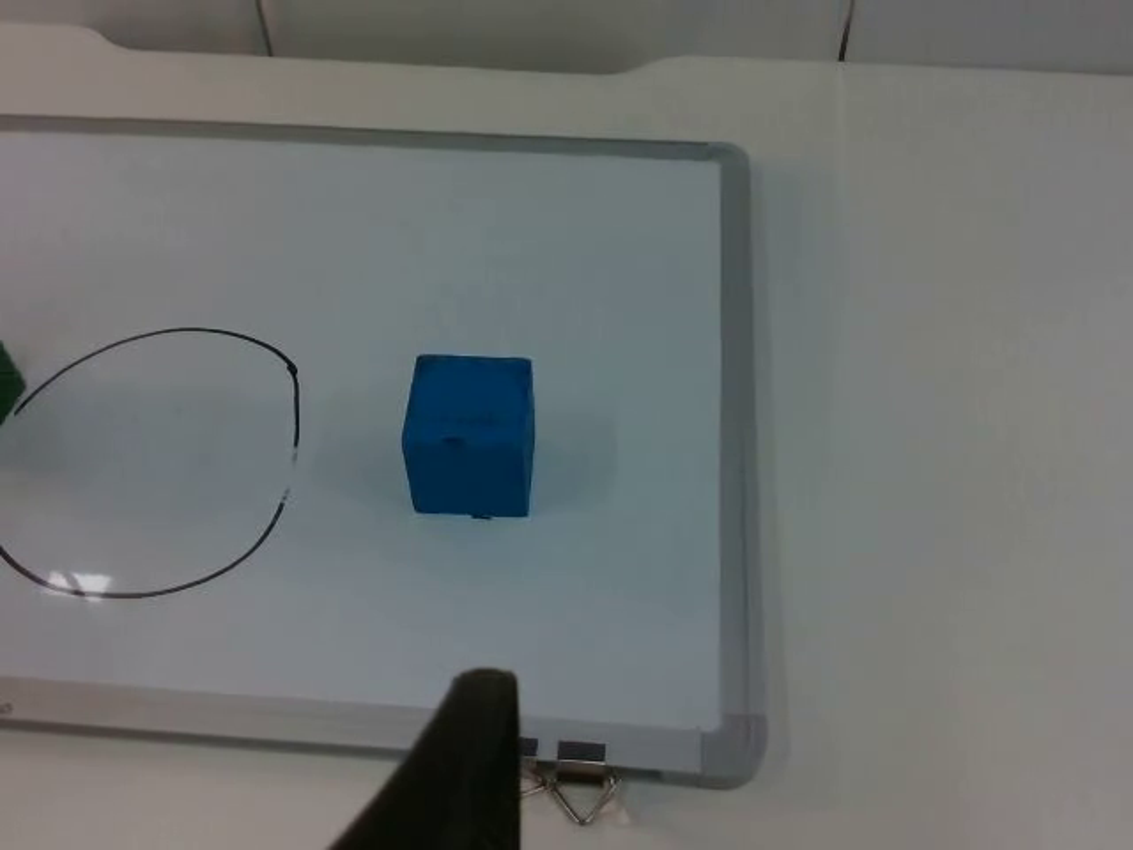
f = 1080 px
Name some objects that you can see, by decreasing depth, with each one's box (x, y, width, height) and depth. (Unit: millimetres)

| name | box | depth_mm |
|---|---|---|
| whiteboard | [0, 128, 729, 602] | 540 |
| blue cube | [402, 354, 133, 163] | 427 |
| metal binder clip | [545, 742, 76, 85] | 389 |

